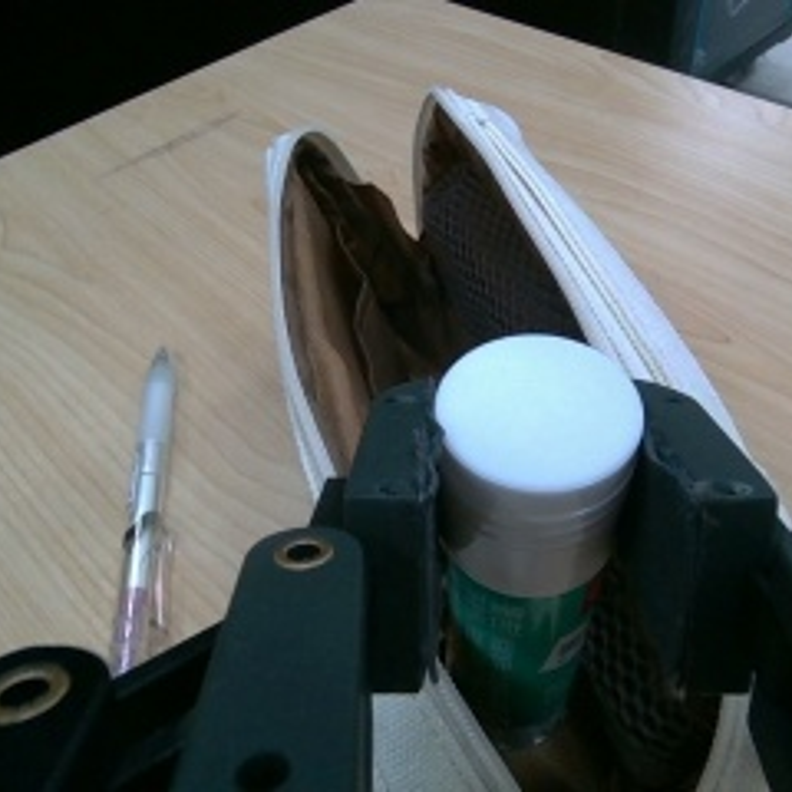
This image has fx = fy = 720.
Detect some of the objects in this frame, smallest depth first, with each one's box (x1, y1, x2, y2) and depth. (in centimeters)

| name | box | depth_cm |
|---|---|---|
| silver pen | [112, 346, 175, 673] | 21.7 |
| white pencil case | [267, 89, 762, 789] | 21.9 |

